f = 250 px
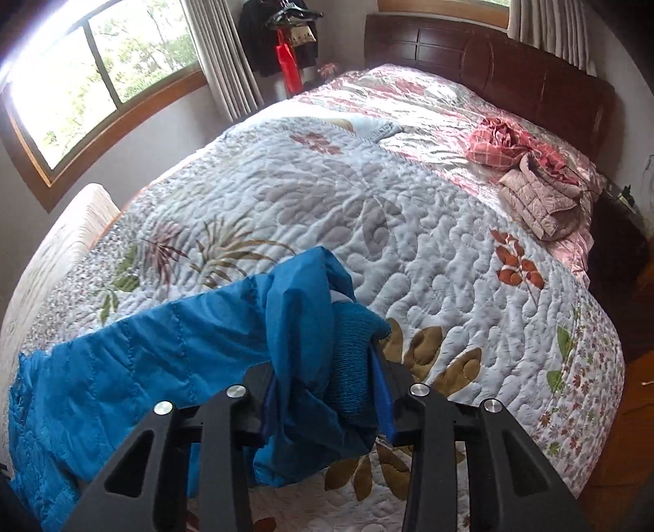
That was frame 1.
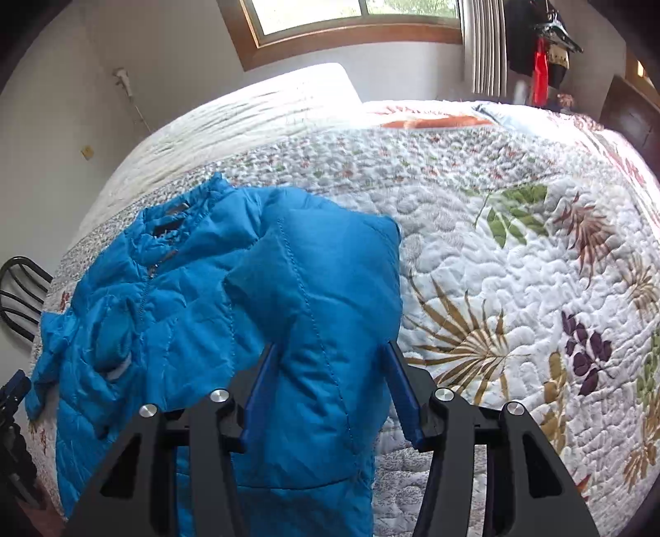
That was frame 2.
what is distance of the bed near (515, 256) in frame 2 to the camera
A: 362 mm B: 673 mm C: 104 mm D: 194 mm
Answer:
D
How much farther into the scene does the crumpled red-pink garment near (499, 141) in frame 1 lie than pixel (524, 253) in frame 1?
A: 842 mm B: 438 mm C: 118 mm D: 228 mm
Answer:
B
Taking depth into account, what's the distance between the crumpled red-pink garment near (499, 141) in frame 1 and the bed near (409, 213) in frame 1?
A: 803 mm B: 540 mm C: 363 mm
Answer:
A
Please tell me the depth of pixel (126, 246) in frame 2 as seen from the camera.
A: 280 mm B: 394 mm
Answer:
A
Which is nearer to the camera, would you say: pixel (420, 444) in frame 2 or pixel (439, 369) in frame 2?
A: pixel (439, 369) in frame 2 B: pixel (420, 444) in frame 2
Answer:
B
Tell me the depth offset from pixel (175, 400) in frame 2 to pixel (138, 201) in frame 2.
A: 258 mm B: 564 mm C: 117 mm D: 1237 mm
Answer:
A
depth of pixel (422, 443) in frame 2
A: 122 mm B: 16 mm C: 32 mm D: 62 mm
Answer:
D
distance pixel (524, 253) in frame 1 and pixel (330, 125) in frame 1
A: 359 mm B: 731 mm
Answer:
A
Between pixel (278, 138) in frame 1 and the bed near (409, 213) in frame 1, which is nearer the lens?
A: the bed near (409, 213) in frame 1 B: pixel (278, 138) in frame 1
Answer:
A
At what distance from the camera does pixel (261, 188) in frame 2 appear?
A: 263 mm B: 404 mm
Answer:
A
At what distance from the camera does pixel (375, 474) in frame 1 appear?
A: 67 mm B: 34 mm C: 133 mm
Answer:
C
